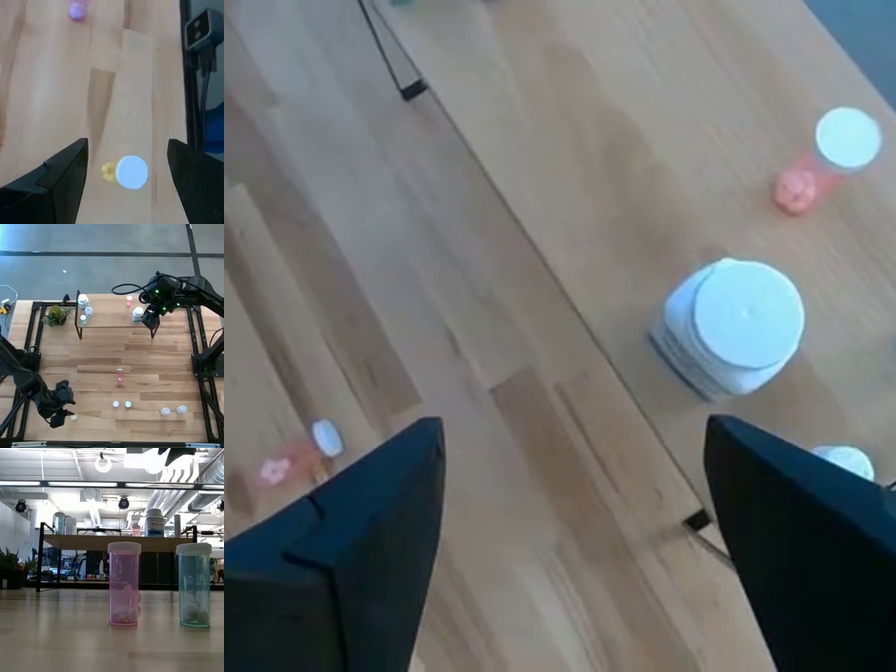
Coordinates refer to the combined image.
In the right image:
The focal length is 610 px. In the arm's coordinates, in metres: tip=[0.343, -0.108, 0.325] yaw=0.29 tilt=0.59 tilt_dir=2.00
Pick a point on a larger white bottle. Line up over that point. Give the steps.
Larger white bottle: pixel (736, 321)
Spot straight below the gripper: (584, 466)
Offset right in the picture ≈ 0.053 m
Offset up in the picture ≈ 0.047 m
Picture right, in the arm's axes = (cos(yaw), sin(yaw)) = (cos(0.29), sin(0.29)) = (0.958, 0.286)
Picture up, in the arm's axes = (-sin(yaw), cos(yaw)) = (-0.286, 0.958)
Move = offset right × picture right + offset up × picture up = 0.053 × (0.958, 0.286) + 0.047 × (-0.286, 0.958) = (0.037, 0.060) m
New position = tip + move = (0.343, -0.108) + (0.037, 0.060) = (0.380, -0.048) m
Length of the move = √(0.037² + 0.060²) = 0.070 m
Already lined up (within 0.02 m)? 0.070 ≥ 0.02, so no
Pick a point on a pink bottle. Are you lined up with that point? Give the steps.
Pink bottle: pixel (810, 172)
Spot straight below the gripper: (584, 466)
Offset right in the picture ≈ 0.103 m
Offset up in the picture ≈ 0.127 m
Picture right, in the arm's axes = (cos(yaw), sin(yaw)) = (cos(0.29), sin(0.29)) = (0.958, 0.286)
Picture up, in the arm's axes = (-sin(yaw), cos(yaw)) = (-0.286, 0.958)
Move = offset right × picture right + offset up × picture up = 0.103 × (0.958, 0.286) + 0.127 × (-0.286, 0.958) = (0.062, 0.151) m
New position = tip + move = (0.343, -0.108) + (0.062, 0.151) = (0.405, 0.043) m
Length of the move = √(0.062² + 0.151²) = 0.163 m
Lined up (within 0.02 m)? 0.163 ≥ 0.02, so no
